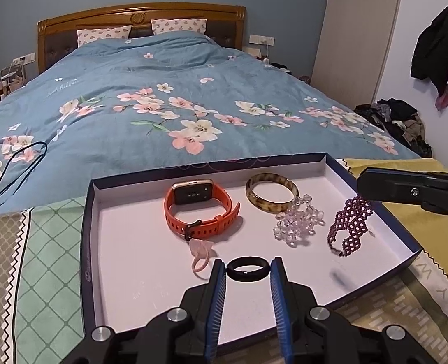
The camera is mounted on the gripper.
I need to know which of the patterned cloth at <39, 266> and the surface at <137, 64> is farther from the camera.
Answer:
the surface at <137, 64>
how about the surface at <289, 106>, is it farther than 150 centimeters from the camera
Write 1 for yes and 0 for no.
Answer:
0
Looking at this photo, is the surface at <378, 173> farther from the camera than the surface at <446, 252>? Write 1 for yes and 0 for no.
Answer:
0
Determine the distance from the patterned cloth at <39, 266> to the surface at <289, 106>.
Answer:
90.4 centimeters
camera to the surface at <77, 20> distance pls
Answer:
149.4 centimeters
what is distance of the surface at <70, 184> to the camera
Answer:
36.7 centimeters
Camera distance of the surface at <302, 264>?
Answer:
21.3 centimeters
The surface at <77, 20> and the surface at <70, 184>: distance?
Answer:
199.1 centimeters
